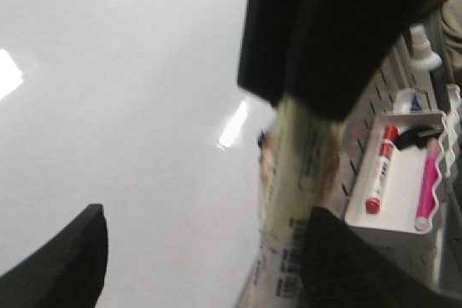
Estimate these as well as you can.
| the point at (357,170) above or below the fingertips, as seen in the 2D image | above |
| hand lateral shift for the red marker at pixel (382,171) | 21.6 cm right |
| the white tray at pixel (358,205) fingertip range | 39.8 cm |
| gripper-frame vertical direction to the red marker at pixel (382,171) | down |
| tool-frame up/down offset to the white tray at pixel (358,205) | 18.6 cm down |
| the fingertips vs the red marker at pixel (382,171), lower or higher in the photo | lower |
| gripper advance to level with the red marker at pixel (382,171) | 34.8 cm |
